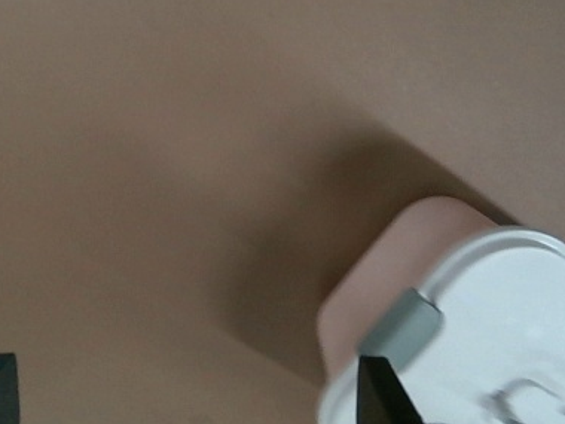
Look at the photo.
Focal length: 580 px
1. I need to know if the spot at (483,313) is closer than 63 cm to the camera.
Yes
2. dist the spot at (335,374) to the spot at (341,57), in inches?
Approx. 10.5 in
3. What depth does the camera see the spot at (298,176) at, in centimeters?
Approx. 53.4 cm
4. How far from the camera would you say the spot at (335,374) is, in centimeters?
Approx. 49.3 cm
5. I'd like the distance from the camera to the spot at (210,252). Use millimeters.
Approx. 550 mm
